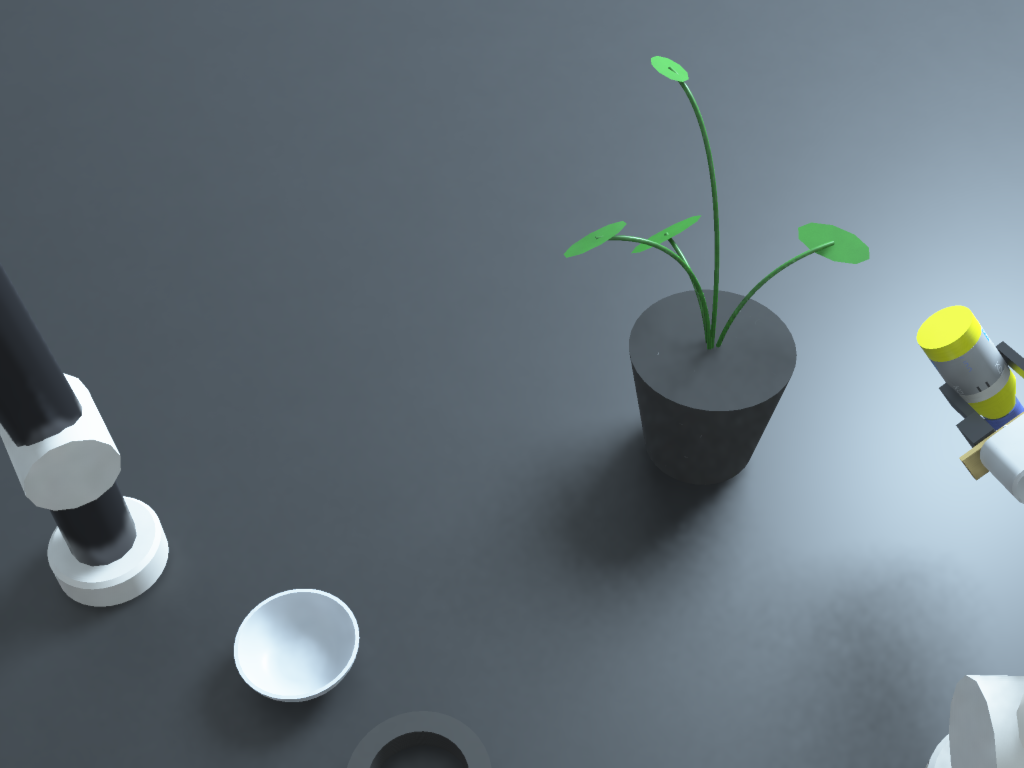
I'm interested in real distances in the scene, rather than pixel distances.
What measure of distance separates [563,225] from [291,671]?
0.588 metres

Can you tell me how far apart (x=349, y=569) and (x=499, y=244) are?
16.93 inches

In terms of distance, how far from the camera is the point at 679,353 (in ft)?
3.478

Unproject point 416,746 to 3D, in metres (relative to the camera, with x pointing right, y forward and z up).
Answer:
(-0.074, 0.966, -0.280)

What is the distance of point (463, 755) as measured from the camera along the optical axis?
3.074 ft

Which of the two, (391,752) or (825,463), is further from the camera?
(825,463)

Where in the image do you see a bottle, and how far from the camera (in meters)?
(970, 364), 0.961 meters

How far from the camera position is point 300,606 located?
103.0 centimetres

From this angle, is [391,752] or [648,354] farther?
[648,354]

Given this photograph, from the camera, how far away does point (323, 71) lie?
1565mm

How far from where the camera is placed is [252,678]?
98.6 centimetres

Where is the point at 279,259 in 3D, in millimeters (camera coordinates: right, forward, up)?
(-249, 1337, 133)

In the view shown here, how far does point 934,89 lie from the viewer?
1.513 m

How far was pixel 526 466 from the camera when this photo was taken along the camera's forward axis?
114.4cm

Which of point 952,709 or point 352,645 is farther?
point 352,645

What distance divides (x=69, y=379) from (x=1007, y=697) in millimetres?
715

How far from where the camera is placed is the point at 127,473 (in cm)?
114.9

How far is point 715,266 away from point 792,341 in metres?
0.116
